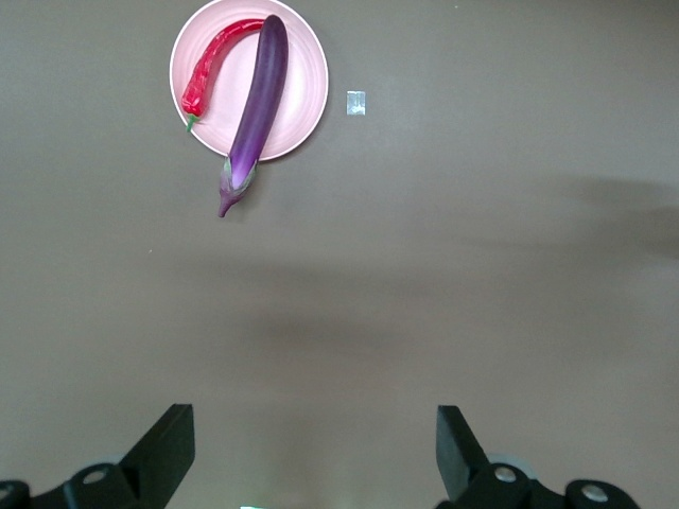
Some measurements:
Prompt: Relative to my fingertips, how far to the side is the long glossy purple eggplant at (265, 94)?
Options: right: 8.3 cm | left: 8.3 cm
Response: left: 8.3 cm

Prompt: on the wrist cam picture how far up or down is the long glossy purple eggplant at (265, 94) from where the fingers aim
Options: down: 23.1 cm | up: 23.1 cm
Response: up: 23.1 cm

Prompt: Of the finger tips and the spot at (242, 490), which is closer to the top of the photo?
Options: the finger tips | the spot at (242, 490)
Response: the finger tips

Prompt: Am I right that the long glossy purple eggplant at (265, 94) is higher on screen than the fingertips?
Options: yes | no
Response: yes

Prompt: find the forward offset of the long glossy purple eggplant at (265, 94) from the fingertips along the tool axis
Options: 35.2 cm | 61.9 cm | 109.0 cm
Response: 35.2 cm

